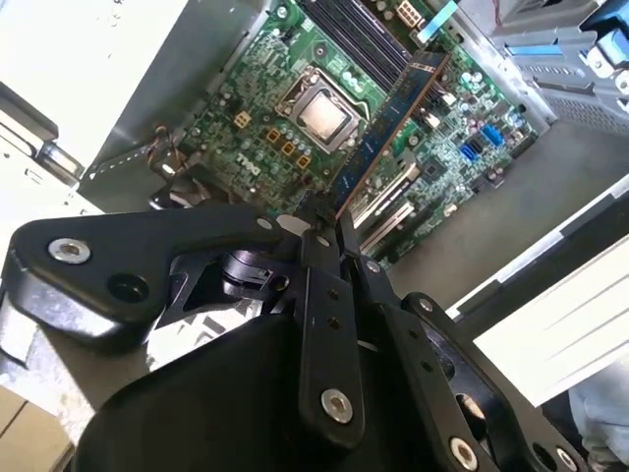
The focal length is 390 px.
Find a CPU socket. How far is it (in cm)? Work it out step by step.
Pixel: (315, 103)
Edge pixels: (293, 86), (352, 135)
Size in pixels = √((352 - 293)² + (135 - 86)²) = 77 px
Real size ≈ 6.8 cm
Distance from the camera = focal length · real size / size in pixels = 390 · 6.8 / 77 = 34.4 cm
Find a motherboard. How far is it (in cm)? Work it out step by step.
Pixel: (276, 133)
Edge pixels: (256, 36), (469, 198)
Size in pixels = √((469 - 256)² + (198 - 36)²) = 268 px
Real size ≈ 24.4 cm
Distance from the camera = focal length · real size / size in pixels = 390 · 24.4 / 268 = 35.5 cm
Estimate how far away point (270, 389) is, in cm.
7.0
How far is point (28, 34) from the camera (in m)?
0.212
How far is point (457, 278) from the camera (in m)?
0.314
